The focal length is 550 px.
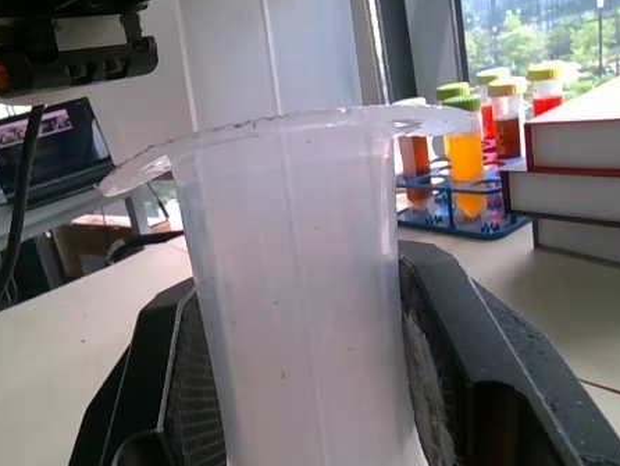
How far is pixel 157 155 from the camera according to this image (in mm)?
75

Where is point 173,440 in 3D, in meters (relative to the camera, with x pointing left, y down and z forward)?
(0.015, 0.023, 0.060)

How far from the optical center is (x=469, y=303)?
7.3cm

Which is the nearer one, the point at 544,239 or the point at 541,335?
the point at 541,335

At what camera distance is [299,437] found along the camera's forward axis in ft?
0.27

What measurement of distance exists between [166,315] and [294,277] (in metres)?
0.02

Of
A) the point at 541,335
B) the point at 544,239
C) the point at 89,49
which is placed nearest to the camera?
the point at 541,335

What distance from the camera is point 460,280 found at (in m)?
0.08

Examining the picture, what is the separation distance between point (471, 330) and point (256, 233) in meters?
0.03

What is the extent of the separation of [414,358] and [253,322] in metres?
0.02

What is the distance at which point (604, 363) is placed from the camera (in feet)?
1.03

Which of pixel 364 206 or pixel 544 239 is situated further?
pixel 544 239

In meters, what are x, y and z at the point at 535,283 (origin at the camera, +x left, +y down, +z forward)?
(-0.164, 0.037, 0.418)

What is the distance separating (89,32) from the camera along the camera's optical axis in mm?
127

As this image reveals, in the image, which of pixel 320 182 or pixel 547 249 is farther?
pixel 547 249

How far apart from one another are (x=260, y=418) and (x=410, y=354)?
0.081 ft

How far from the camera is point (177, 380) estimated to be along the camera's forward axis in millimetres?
68

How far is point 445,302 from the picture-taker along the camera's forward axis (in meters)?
0.07

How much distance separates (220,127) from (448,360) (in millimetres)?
44

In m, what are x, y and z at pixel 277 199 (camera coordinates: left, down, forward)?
(0.005, -0.004, 0.075)

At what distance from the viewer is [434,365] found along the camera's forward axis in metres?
0.07

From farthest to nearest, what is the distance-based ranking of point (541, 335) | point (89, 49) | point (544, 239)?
point (544, 239) → point (89, 49) → point (541, 335)
